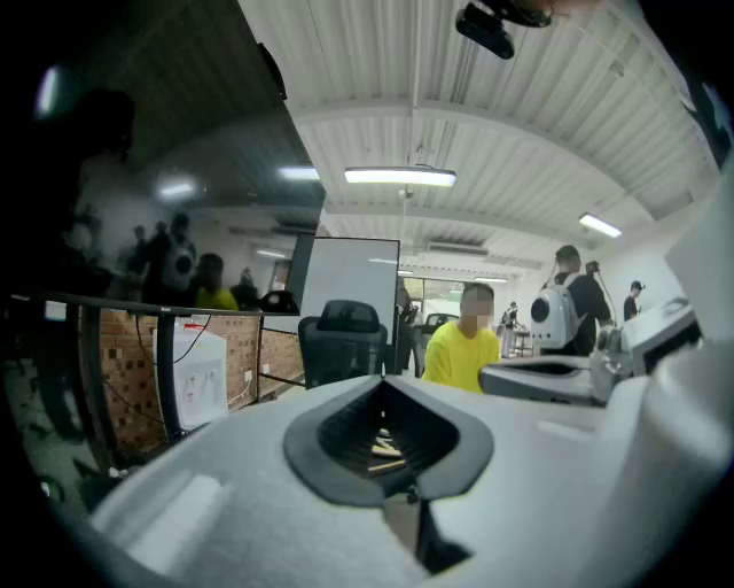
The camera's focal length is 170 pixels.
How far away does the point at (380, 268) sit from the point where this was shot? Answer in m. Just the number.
1.263
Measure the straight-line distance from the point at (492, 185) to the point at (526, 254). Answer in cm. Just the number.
234.7
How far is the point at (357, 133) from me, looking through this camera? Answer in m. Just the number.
1.284
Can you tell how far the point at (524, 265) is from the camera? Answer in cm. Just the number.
318.6
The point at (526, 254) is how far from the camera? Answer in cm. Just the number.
291.3
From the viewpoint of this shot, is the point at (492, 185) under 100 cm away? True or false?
false
